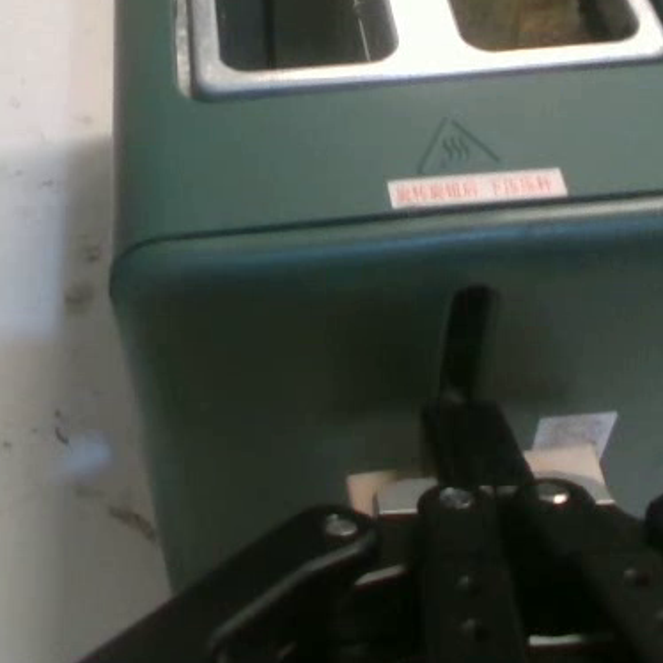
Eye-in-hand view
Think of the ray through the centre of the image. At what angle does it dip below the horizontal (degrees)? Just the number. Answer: 53
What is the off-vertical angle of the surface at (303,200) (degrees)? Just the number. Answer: 86
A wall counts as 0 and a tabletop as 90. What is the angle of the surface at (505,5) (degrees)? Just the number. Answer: 9
